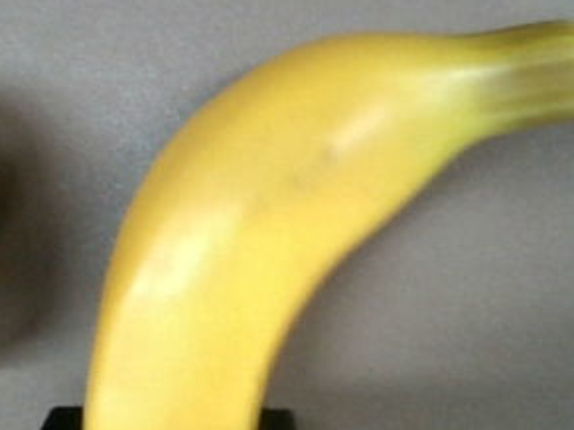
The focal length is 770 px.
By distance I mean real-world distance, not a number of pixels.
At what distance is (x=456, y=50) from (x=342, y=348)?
0.224ft

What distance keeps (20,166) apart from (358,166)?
82mm

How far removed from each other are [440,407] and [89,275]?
81 mm

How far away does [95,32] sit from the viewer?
164 millimetres

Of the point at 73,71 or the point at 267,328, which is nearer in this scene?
the point at 267,328

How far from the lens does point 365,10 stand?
6.25 inches

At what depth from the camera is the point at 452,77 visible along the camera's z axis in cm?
13.1

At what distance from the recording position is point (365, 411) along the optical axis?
0.550 ft

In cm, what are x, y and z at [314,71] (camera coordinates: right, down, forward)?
(0.5, -2.5, 13.2)

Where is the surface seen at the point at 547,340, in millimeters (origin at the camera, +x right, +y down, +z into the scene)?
(53, 26, 163)

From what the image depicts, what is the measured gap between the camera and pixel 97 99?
0.17 metres

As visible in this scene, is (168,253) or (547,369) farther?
(547,369)

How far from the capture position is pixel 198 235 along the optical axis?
129 millimetres

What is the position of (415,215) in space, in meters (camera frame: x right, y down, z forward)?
(0.026, 0.000, 0.162)

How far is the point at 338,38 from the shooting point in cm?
14.0

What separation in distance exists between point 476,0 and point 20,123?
101 millimetres

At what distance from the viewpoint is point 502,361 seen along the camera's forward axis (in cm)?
16.4

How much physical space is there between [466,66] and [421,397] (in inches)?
2.86

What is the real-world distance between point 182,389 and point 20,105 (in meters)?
0.08

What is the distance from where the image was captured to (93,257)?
0.17 meters
